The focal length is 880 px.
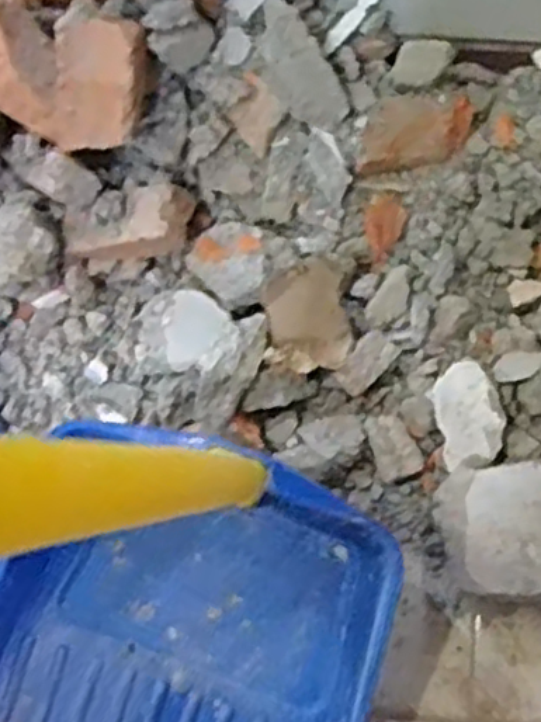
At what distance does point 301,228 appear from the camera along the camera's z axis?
66.3 cm

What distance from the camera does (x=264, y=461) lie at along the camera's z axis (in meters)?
0.518

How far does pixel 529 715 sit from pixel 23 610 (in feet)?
1.154

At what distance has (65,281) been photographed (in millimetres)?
672

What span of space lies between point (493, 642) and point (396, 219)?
0.305 meters

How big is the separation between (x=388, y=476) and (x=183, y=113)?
0.925 ft

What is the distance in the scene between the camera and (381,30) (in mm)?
610

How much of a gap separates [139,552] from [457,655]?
231 millimetres

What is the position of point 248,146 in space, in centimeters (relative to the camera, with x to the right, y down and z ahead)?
(-1.3, -14.8, 63.4)

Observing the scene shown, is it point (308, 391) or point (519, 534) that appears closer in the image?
point (519, 534)

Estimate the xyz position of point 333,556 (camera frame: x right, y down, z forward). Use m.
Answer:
(0.043, 0.132, 0.581)

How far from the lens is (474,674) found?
1.928 ft

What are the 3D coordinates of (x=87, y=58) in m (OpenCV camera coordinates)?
(-0.108, -0.182, 0.569)

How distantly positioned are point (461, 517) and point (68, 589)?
26.8cm

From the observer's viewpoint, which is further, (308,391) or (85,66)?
(308,391)

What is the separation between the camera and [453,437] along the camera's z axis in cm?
59.9

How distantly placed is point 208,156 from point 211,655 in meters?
0.345

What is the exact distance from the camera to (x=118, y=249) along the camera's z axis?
0.645 m

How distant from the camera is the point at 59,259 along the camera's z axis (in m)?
0.663

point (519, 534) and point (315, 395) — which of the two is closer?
point (519, 534)

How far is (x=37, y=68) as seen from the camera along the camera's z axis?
579 mm
